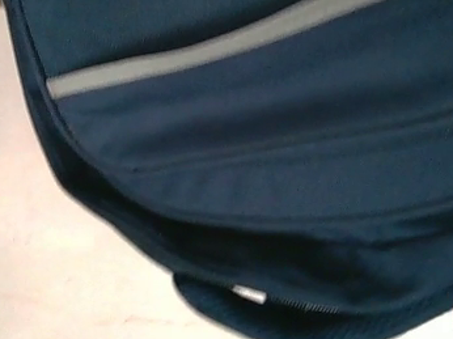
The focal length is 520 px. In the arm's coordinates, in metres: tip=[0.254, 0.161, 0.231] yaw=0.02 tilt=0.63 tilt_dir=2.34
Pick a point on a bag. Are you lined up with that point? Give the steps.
Bag: pixel (317, 33)
Going straight down, the gripper lands at: (349, 180)
Error right in the picture: about -0.008 m
Error up in the picture: about 0.059 m
Picture right, in the arm's axes = (cos(yaw), sin(yaw)) = (cos(0.02), sin(0.02)) = (1.000, 0.020)
Picture up, in the arm's axes = (-sin(yaw), cos(yaw)) = (-0.020, 1.000)
Move = error right * picture right + error up * picture up = -0.008 * (1.000, 0.020) + 0.059 * (-0.020, 1.000) = (-0.009, 0.059) m
Target = tip + move = (0.254, 0.161) + (-0.009, 0.059) = (0.245, 0.220) m
Length of the move = sqrt((-0.009)^2 + 0.059^2) = 0.060 m
Lined up (within 0.02 m)? 0.060 >= 0.02, so no
